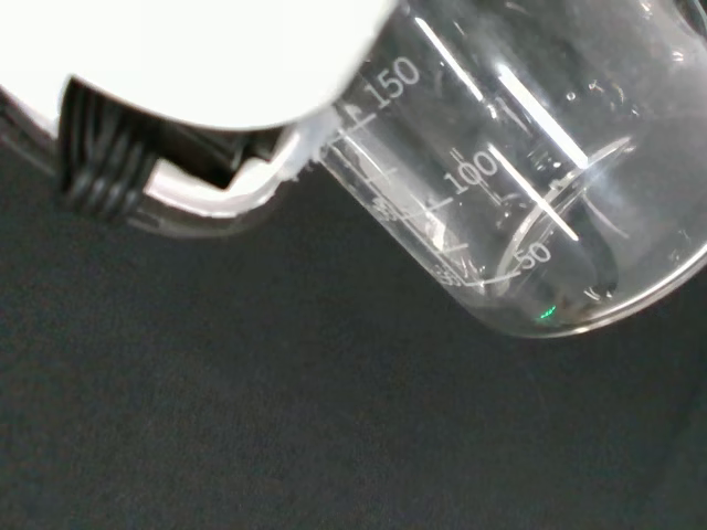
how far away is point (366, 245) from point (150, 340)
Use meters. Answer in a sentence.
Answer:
In the real scene, point (150, 340) and point (366, 245) are separated by 0.089 meters, point to point.
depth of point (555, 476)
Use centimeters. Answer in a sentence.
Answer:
From where the picture was taken, point (555, 476) is about 29.4 centimeters away.
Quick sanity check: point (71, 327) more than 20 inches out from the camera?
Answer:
Nope
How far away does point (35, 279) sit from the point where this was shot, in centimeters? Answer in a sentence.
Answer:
The camera sees point (35, 279) at a depth of 24.0 centimeters.
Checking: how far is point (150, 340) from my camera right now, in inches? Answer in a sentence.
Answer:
The range from the camera to point (150, 340) is 9.8 inches.
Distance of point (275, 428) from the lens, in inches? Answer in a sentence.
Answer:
Along the camera's viewing axis, point (275, 428) is 10.4 inches out.
